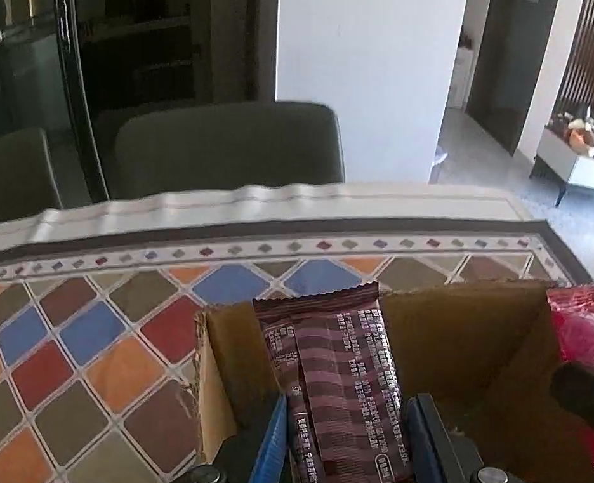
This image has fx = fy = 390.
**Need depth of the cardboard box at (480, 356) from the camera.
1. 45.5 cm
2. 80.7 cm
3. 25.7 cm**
3

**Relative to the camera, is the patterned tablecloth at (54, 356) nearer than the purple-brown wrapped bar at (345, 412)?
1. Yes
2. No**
2

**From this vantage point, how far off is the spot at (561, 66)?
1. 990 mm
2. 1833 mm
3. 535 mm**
2

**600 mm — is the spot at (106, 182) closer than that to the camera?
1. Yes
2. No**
2

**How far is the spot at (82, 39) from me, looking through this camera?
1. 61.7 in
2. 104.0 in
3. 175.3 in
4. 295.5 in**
2

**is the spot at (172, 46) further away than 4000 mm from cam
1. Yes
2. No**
2

